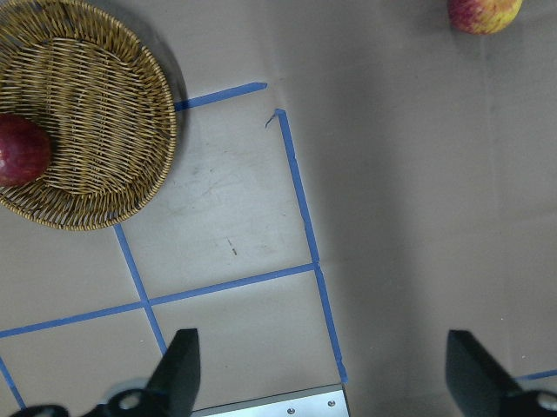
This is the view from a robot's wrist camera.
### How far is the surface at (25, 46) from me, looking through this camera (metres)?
0.45 m

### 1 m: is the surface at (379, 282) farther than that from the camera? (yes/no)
no

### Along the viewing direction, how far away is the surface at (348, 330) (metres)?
0.58 m

